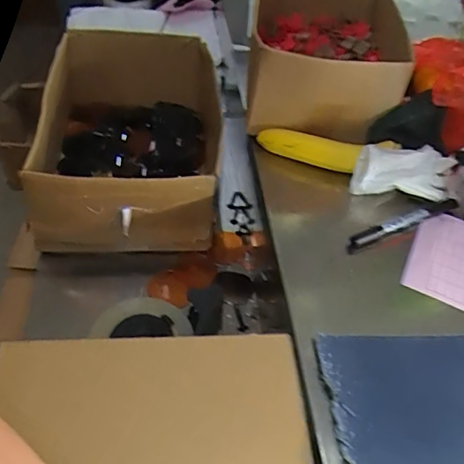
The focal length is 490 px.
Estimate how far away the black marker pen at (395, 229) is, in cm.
61.1
